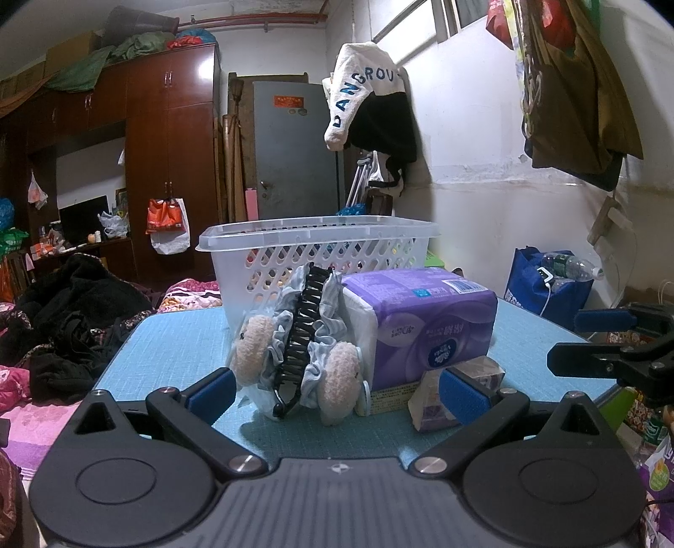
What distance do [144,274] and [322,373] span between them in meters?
2.569

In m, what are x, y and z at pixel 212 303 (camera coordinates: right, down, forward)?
(-0.515, 0.012, 1.222)

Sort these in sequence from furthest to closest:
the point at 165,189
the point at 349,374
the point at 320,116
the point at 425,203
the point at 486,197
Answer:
the point at 320,116, the point at 165,189, the point at 425,203, the point at 486,197, the point at 349,374

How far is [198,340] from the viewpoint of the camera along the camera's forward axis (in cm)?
37.2

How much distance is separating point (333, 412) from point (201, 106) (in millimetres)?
2570

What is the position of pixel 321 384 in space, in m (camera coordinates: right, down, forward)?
(-0.010, 0.053, 0.194)

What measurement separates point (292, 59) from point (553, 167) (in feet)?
9.526

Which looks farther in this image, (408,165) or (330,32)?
(330,32)

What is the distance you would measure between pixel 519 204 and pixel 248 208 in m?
2.301

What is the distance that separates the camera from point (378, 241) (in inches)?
13.75

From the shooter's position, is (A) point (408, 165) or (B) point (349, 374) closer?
(B) point (349, 374)

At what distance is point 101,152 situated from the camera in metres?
2.107

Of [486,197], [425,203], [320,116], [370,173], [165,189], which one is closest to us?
[486,197]

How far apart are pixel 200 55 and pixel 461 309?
2751 millimetres

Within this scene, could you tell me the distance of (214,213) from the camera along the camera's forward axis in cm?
225.4

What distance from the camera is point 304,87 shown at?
235.5 cm

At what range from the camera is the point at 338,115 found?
3.991ft

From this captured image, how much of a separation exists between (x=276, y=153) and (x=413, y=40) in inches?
63.79

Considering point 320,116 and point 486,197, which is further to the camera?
point 320,116

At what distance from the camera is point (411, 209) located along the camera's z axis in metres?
1.561

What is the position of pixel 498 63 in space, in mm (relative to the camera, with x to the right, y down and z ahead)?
(561, -831, 760)

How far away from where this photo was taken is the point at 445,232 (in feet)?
4.316

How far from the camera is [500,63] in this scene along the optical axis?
0.751m
